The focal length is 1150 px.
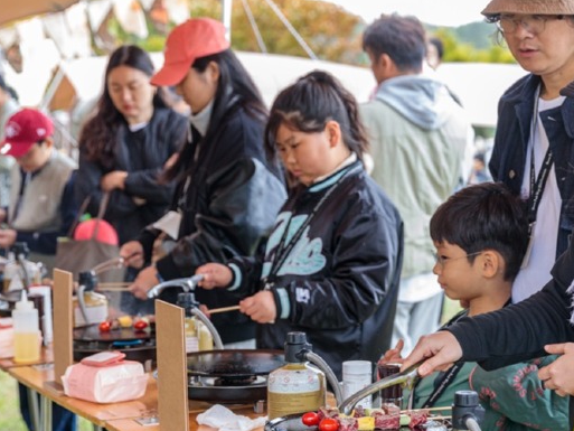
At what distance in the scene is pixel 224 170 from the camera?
11.3 feet

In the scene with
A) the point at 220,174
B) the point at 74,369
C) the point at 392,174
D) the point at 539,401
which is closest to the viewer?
the point at 539,401

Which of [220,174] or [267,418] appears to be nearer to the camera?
[267,418]

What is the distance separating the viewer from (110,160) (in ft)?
15.6

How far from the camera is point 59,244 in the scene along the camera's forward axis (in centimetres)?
415

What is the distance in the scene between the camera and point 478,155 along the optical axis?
15.2m

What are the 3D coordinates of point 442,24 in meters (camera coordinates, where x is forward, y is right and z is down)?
(4.99, 0.68, -0.84)

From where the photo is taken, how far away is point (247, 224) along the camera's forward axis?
11.2 feet

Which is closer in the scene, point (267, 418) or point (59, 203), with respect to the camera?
point (267, 418)

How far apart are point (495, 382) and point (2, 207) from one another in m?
5.44

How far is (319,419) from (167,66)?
192cm

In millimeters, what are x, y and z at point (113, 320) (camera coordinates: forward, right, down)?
(3118, -466, 283)

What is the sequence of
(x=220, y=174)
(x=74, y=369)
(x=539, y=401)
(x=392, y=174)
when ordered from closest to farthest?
(x=539, y=401), (x=74, y=369), (x=220, y=174), (x=392, y=174)

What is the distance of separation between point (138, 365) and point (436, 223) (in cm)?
74

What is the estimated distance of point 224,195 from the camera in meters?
3.43

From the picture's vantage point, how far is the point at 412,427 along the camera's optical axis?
1911 mm

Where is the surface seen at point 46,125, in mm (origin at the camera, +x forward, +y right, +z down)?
(4945, -1026, -382)

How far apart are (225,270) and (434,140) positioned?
163 cm

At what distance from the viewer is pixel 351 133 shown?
9.48ft

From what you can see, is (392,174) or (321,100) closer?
(321,100)

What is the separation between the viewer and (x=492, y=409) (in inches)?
88.7

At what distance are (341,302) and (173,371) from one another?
691 millimetres

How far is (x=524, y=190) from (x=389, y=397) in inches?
26.1
